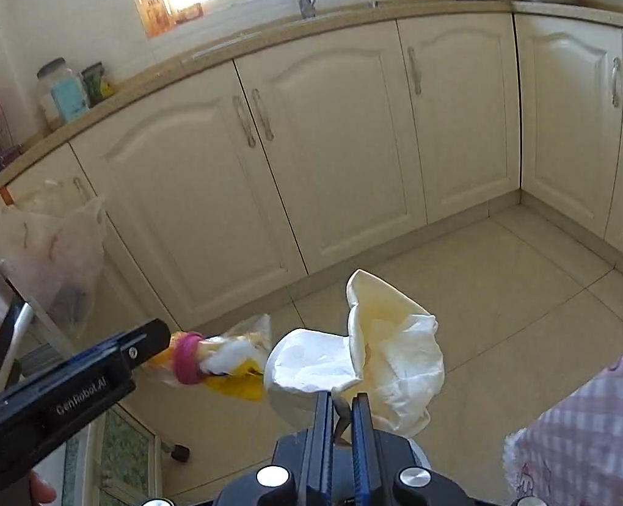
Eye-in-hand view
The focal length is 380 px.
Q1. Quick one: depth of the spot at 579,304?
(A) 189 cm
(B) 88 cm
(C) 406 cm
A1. (B)

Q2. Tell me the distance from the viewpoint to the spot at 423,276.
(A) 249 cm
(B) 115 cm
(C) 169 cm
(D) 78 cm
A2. (B)

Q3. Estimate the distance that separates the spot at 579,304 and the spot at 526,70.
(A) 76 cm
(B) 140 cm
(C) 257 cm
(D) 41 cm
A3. (A)

